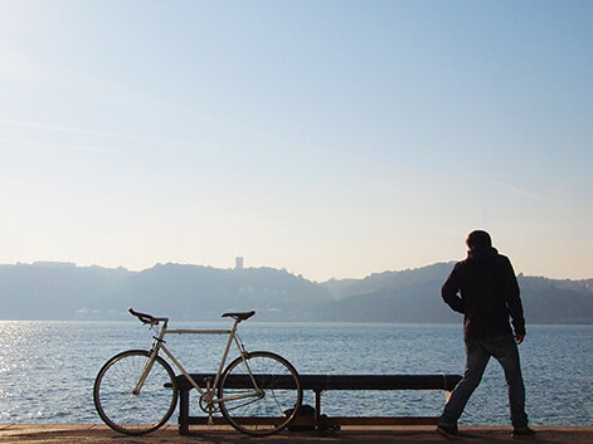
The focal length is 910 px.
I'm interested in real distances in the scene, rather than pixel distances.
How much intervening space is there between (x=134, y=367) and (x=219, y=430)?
1.68 metres

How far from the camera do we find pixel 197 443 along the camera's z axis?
999 cm

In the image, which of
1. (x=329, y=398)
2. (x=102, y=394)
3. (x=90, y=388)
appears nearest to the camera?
(x=329, y=398)

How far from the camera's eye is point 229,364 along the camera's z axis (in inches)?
438

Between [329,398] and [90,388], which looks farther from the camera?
[90,388]

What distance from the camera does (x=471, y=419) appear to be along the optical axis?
3396cm

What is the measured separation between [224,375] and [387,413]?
19.8m

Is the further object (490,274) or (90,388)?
(90,388)

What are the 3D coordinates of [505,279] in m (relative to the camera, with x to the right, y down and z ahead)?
(2.54, 0.71, 10.91)

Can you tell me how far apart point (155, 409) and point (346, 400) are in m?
8.00

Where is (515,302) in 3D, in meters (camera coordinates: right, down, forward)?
(2.64, 0.98, 10.79)

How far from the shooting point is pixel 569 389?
52.4 m

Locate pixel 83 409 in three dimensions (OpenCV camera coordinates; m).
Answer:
(-9.49, 8.42, 40.79)

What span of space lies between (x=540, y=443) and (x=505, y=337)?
1.43 m

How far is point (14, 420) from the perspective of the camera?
38.8 metres

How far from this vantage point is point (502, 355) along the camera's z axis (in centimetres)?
1073

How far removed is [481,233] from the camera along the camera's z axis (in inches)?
439

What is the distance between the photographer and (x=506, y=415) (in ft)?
116

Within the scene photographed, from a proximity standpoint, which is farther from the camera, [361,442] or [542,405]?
[542,405]

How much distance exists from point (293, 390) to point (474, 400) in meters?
34.4

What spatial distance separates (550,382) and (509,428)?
1928 inches

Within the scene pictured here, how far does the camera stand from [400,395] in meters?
39.6

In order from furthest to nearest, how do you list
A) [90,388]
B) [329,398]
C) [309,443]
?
[90,388] → [329,398] → [309,443]
